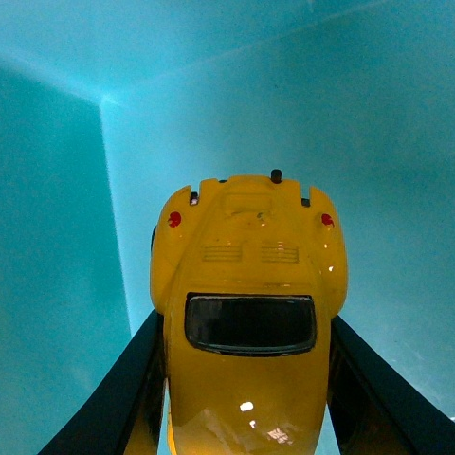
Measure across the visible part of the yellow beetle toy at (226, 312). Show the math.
Actual span ~ 3.8 cm
Endpoints: (158, 312), (337, 312)
Apparent span = 337 - 158 = 179 px
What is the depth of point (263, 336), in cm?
7.3
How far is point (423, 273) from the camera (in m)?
0.185
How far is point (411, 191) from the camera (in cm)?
18.5
